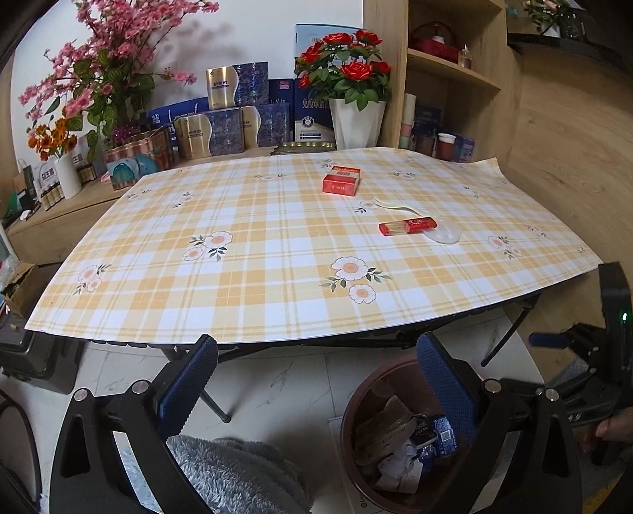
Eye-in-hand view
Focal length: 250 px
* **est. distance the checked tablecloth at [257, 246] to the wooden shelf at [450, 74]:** 928 millimeters
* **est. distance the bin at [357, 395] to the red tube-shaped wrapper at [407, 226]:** 241 millimeters
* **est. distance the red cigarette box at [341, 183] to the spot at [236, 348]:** 318 millimeters
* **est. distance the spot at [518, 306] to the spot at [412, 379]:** 751 millimeters
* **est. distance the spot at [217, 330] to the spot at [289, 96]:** 868 millimeters
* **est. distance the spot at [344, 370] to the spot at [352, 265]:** 515 millimeters
